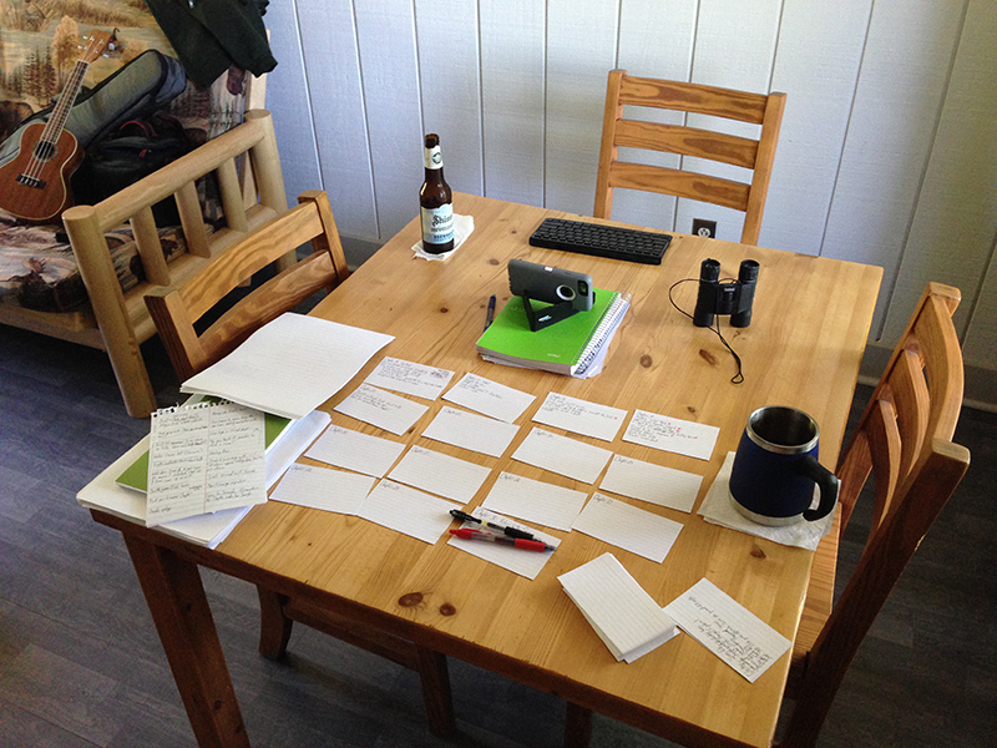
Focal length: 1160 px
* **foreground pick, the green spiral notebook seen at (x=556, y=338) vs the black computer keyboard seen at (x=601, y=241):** green spiral notebook
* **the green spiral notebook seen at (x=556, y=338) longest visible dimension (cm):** 22
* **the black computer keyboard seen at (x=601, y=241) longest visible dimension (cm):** 23
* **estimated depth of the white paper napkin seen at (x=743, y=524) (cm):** 146
